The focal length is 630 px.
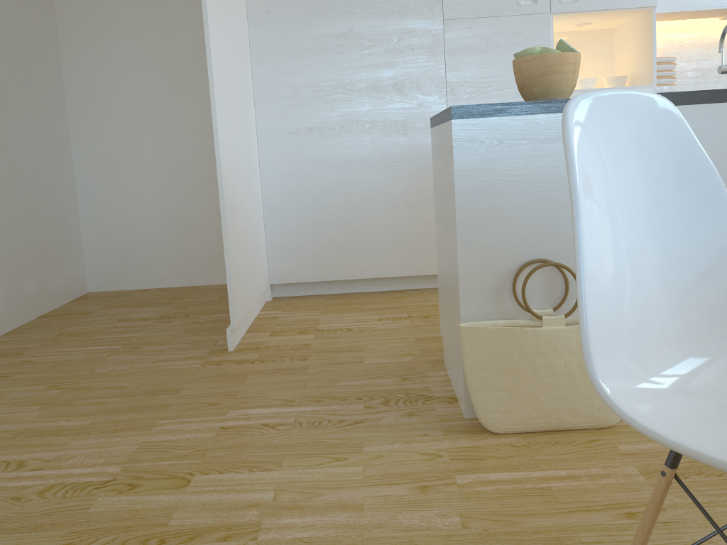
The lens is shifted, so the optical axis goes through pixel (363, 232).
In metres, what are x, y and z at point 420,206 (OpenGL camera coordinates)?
(0.33, 0.15, -3.66)

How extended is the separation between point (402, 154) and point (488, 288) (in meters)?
1.85

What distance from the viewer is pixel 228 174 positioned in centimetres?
281

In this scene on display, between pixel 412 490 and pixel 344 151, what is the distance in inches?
93.1

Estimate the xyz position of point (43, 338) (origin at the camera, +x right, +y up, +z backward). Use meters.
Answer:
(-1.62, -0.54, -3.19)

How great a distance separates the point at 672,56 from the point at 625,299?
3.84 meters

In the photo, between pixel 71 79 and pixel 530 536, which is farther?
pixel 71 79

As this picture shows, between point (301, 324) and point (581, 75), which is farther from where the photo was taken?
point (581, 75)

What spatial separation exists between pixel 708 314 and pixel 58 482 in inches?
64.2

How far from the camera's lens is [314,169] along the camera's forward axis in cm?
364

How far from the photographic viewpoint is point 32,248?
3666mm

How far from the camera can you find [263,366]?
2.55 meters

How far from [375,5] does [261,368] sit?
2.13 meters

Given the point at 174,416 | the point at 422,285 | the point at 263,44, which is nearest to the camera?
the point at 174,416

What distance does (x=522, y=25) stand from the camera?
3533 mm

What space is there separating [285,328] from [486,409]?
149 centimetres

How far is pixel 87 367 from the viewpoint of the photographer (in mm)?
2680

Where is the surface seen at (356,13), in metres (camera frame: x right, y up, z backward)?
(-0.04, 1.23, -3.53)

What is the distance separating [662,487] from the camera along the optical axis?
0.83m

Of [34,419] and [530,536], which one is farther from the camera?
[34,419]

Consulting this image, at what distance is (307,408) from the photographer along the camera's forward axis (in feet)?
6.86

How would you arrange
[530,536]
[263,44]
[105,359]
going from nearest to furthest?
1. [530,536]
2. [105,359]
3. [263,44]

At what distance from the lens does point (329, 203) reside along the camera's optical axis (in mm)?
3661
